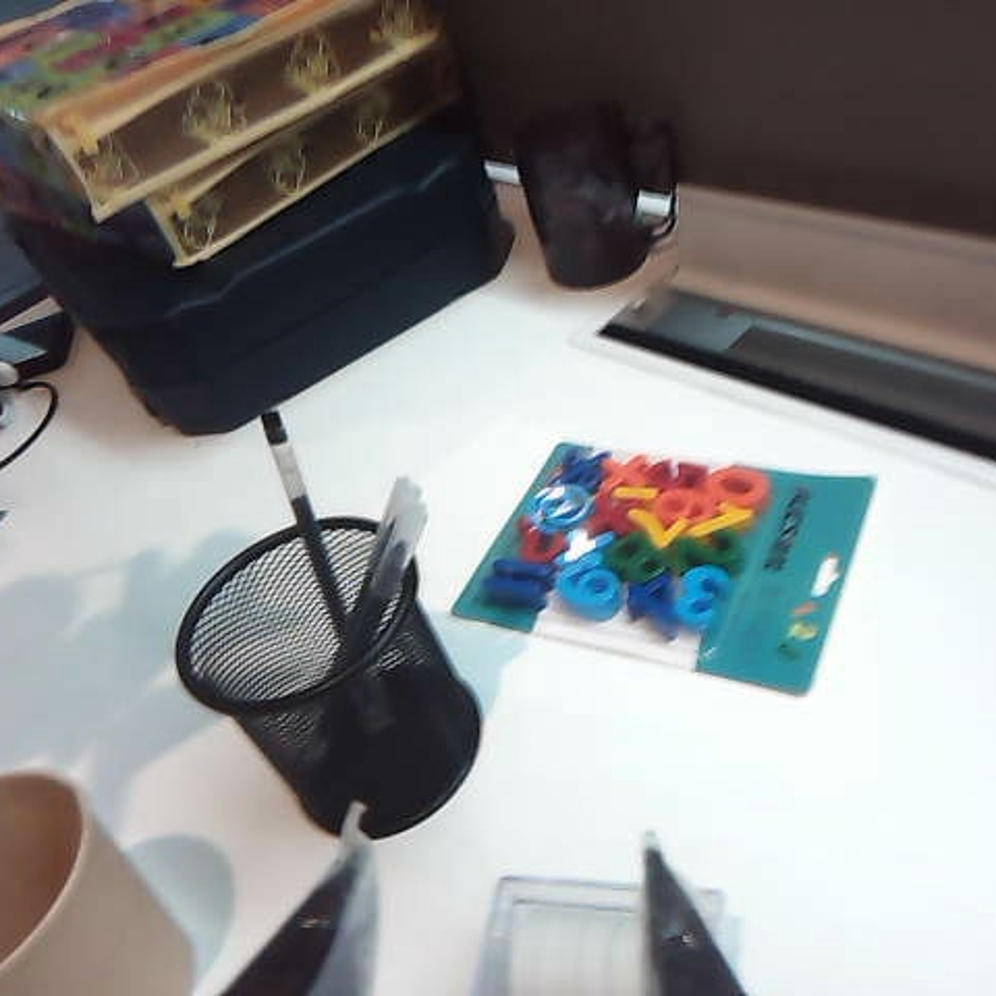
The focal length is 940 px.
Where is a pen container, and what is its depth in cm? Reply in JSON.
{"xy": [378, 727], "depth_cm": 34.6}
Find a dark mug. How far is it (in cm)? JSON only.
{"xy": [586, 164], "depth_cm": 60.4}
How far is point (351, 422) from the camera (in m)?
0.600
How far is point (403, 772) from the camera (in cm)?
36.9
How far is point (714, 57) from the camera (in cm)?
56.7
